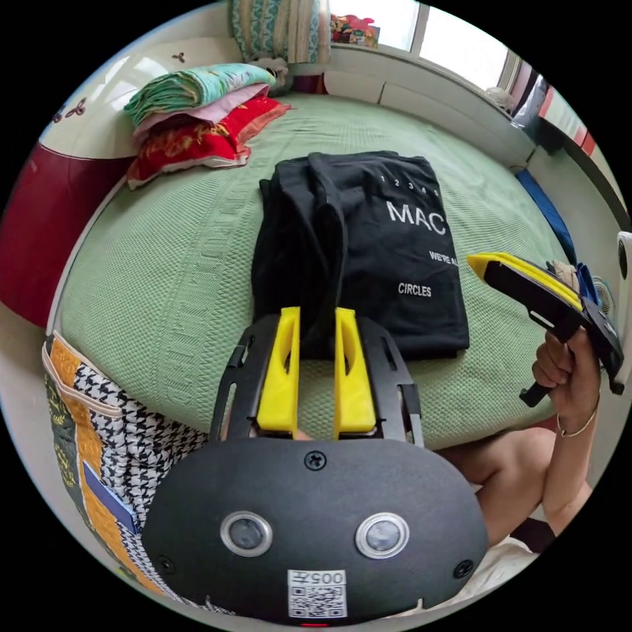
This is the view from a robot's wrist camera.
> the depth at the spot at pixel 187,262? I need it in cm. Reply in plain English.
In this image, the depth of the spot at pixel 187,262 is roughly 24.6 centimeters.
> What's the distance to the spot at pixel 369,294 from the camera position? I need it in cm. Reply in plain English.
The range from the camera to the spot at pixel 369,294 is 22.1 centimeters.
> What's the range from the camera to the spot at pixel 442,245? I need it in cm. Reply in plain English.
From where the picture was taken, the spot at pixel 442,245 is about 25.4 centimeters away.
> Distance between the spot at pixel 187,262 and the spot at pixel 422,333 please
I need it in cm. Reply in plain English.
Measured in 3D, the distance from the spot at pixel 187,262 to the spot at pixel 422,333 is 37.2 centimeters.
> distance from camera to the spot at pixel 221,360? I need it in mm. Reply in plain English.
The spot at pixel 221,360 appears at a camera distance of 218 millimeters.
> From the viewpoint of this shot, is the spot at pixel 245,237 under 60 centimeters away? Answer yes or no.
Yes
